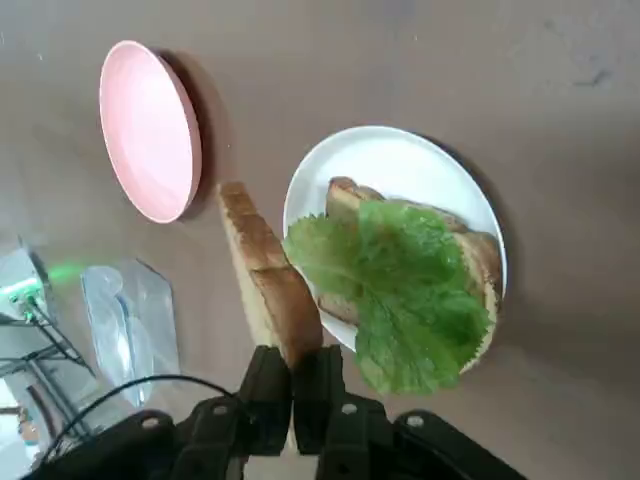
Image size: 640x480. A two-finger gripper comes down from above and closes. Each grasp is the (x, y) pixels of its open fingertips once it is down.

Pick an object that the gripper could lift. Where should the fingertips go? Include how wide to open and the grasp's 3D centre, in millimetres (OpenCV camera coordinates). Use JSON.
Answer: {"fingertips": [[161, 111], [169, 37]], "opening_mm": 80, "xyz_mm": [-170, -180, 412]}

